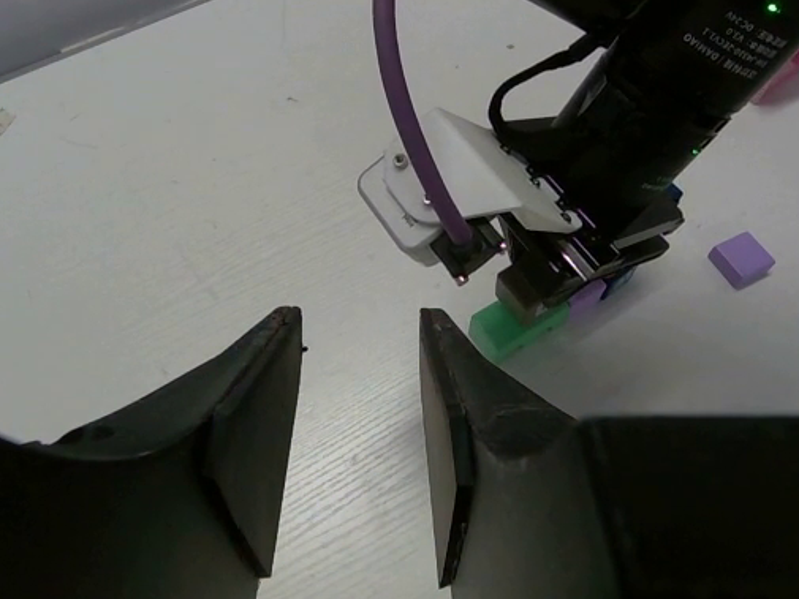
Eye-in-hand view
How much jaw opening does the small purple block located at (742, 259) require?
a. 3 cm b. 2 cm
a.
What's the distance to the small purple block located at (742, 259) from the camera position?
a. 68 cm b. 107 cm c. 168 cm d. 43 cm
d.
Estimate the distance that separates the green block located at (499, 335) and the small purple block located at (742, 259).
a. 9 cm b. 19 cm
b.
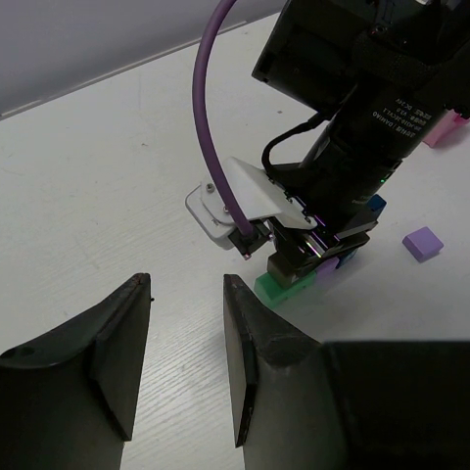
What's the distance to the small purple block located at (423, 244) from the camera position?
a. 77 cm b. 43 cm c. 24 cm
b.
Estimate the distance that separates the green block located at (268, 291) and the small purple block located at (423, 244).
a. 37 cm b. 10 cm c. 72 cm d. 19 cm
d.
